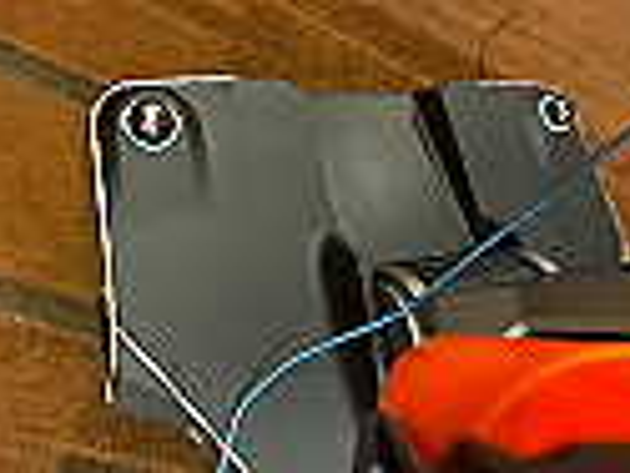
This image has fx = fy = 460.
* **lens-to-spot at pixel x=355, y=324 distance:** 44.4cm
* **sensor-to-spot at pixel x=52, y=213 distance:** 65.9cm
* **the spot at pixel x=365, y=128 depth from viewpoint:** 57.3cm
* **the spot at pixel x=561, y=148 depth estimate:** 64.4cm
